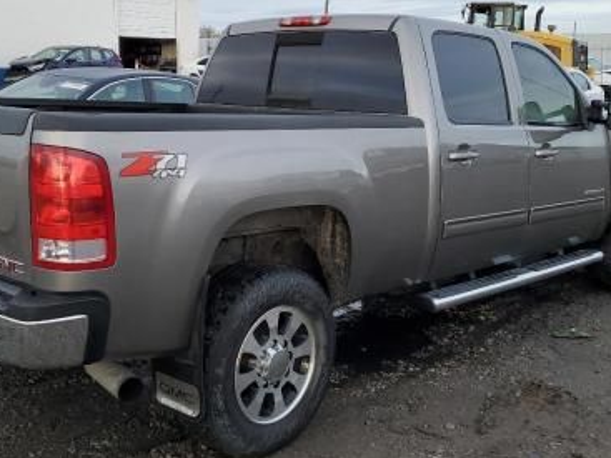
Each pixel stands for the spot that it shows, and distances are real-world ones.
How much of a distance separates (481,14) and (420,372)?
69.5 ft

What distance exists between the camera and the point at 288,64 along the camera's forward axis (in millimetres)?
4733

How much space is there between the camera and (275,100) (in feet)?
15.6

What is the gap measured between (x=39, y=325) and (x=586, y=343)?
12.2 ft

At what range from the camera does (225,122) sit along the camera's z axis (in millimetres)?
3128

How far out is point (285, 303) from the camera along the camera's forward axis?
3.46 m

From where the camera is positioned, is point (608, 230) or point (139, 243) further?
point (608, 230)

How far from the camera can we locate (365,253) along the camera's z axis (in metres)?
3.85

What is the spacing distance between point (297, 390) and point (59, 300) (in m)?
1.33

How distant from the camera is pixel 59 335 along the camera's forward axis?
273 cm

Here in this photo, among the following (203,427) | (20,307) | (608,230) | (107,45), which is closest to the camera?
(20,307)

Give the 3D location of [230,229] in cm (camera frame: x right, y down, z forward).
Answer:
(-31, 0, 325)

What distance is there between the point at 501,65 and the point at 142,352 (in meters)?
2.96

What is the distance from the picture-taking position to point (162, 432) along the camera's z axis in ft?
12.2

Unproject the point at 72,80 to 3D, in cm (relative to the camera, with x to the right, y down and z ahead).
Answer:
(-272, -173, 913)

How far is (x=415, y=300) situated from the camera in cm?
431

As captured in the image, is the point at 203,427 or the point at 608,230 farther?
the point at 608,230

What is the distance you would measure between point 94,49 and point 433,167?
2331cm

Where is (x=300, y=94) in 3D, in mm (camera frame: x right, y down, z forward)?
(-32, -795, 4687)

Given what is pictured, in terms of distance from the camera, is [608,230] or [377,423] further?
[608,230]

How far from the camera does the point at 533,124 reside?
5.04m

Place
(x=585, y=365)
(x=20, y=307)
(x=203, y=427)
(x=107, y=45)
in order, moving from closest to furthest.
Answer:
1. (x=20, y=307)
2. (x=203, y=427)
3. (x=585, y=365)
4. (x=107, y=45)

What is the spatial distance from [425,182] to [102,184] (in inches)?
74.5
